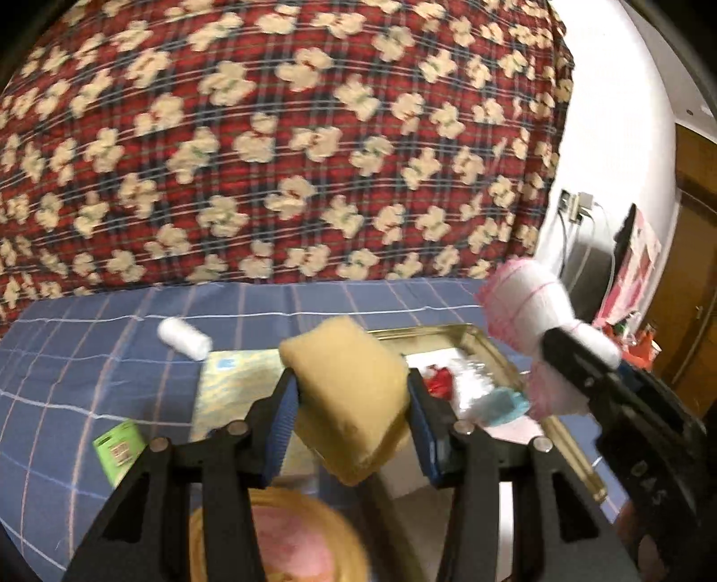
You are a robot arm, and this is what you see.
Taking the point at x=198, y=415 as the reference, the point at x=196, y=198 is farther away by 0.165 m.
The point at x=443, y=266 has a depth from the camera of 0.577 m.
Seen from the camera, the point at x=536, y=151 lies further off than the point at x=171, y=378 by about 0.199 m.
